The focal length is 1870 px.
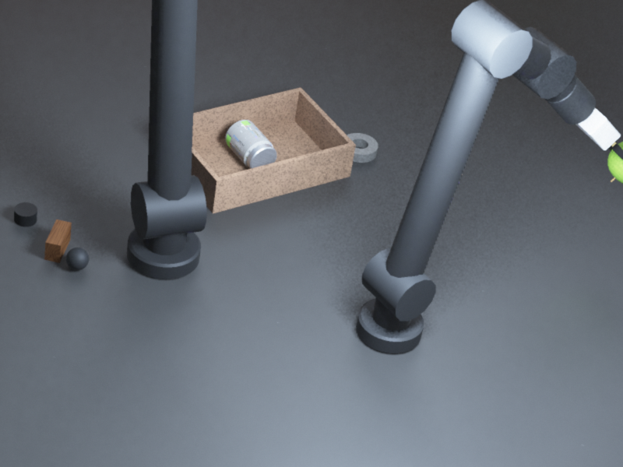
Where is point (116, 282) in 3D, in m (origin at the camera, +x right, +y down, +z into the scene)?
(-0.336, 0.085, 3.219)

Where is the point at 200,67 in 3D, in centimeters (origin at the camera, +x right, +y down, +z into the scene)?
(-22.4, -33.5, 376.7)

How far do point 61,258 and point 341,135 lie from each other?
1.994 feet

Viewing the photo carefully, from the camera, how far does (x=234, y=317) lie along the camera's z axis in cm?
318.9

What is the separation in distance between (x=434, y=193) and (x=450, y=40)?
1.03 meters

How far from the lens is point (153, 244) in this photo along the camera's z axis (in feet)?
10.60

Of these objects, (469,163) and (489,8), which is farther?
(469,163)

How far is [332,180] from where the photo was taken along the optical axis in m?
3.53

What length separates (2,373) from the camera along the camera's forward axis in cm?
301.0

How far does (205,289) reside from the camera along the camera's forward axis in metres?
3.24

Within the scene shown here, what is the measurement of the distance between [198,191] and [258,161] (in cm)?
31.2

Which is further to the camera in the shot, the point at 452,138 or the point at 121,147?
the point at 121,147

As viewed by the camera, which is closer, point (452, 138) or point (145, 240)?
point (452, 138)

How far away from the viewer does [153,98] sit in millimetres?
3095

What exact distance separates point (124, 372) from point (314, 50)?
1.06 m

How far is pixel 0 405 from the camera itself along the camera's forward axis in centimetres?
295.3

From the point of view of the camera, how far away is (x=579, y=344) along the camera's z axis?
3254 millimetres

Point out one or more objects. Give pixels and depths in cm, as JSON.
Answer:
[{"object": "jar", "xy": [250, 145], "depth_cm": 348.0}, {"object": "ball", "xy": [77, 258], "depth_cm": 320.4}]
